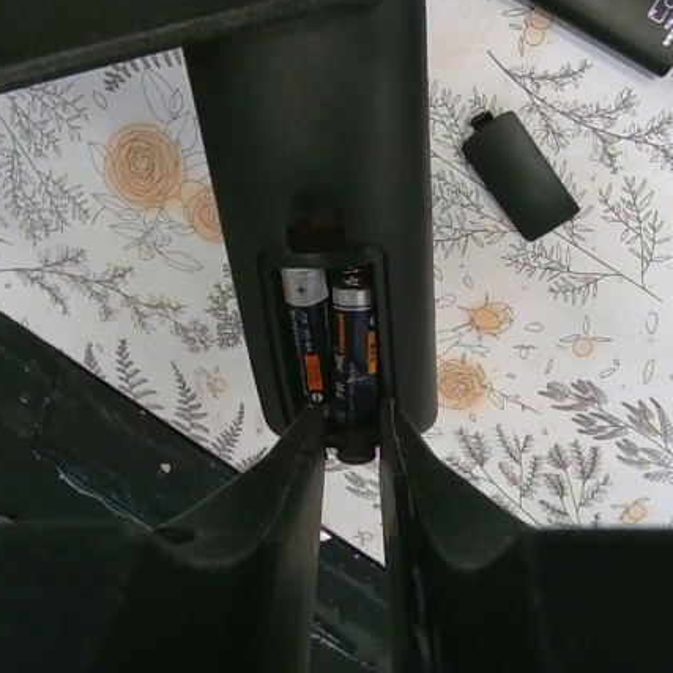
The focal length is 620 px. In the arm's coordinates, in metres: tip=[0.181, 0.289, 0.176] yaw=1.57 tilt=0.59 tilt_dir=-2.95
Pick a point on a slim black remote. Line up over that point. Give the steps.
Slim black remote: at (643, 3)
Spot straight below the gripper: (352, 420)
Error right in the image ≈ 0.095 m
Error up in the image ≈ 0.119 m
Image right, in the arm's axes = (cos(yaw), sin(yaw)) = (cos(1.57), sin(1.57)) = (0.001, 1.000)
Image up, in the arm's axes = (-sin(yaw), cos(yaw)) = (-1.000, 0.001)
Move = error right * image right + error up * image up = 0.095 * (0.001, 1.000) + 0.119 * (-1.000, 0.001) = (-0.119, 0.095) m
Target = tip + move = (0.181, 0.289) + (-0.119, 0.095) = (0.062, 0.384) m
Distance to move = sqrt((-0.119)^2 + 0.095^2) = 0.152 m
Lined up before moving (within 0.02 m)? 0.152 >= 0.02, so no
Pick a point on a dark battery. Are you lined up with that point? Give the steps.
Dark battery: at (306, 293)
Spot straight below the gripper: (352, 420)
Error right in the image ≈ -0.009 m
Error up in the image ≈ 0.033 m
Image right, in the arm's axes = (cos(yaw), sin(yaw)) = (cos(1.57), sin(1.57)) = (0.001, 1.000)
Image up, in the arm's axes = (-sin(yaw), cos(yaw)) = (-1.000, 0.001)
Move = error right * image right + error up * image up = -0.009 * (0.001, 1.000) + 0.033 * (-1.000, 0.001) = (-0.033, -0.009) m
Target = tip + move = (0.181, 0.289) + (-0.033, -0.009) = (0.148, 0.280) m
Distance to move = sqrt((-0.033)^2 + (-0.009)^2) = 0.034 m
Lined up (within 0.02 m)? 0.034 >= 0.02, so no
